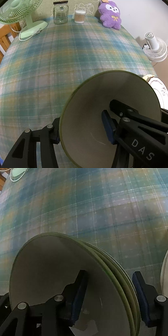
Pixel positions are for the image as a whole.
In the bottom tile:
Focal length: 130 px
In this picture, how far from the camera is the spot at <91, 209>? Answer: About 21 cm.
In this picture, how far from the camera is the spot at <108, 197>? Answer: About 20 cm.
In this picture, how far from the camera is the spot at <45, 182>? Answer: About 27 cm.
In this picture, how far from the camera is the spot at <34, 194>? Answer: About 28 cm.
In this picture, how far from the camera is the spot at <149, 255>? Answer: About 16 cm.
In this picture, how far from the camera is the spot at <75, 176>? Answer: About 24 cm.
